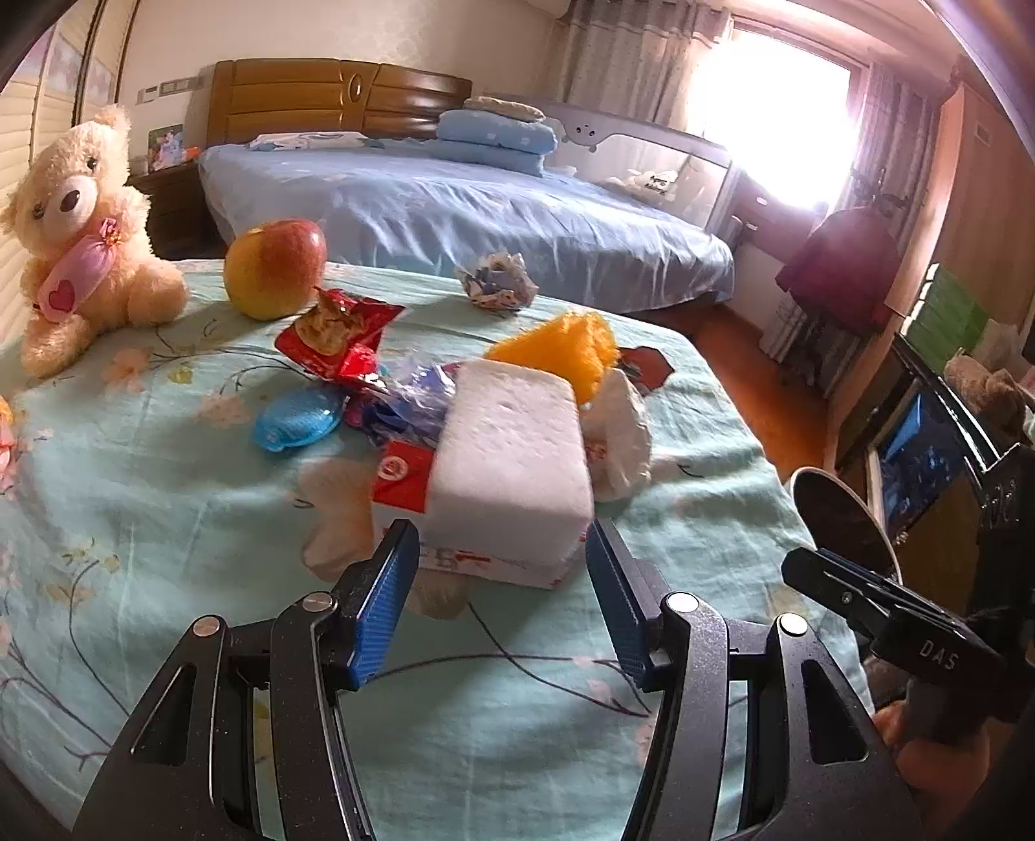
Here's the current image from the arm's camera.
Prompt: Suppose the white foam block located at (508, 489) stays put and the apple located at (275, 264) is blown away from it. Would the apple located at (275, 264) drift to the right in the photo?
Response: No.

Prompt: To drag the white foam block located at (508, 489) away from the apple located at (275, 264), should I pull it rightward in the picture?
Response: Yes.

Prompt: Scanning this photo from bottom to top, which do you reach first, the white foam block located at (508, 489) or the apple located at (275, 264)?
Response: The white foam block.

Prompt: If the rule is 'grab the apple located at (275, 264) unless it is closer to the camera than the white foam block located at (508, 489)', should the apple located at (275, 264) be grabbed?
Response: Yes.

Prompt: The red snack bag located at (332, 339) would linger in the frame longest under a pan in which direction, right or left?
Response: Left.

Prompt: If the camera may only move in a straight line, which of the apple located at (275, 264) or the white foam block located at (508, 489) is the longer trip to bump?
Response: The apple.

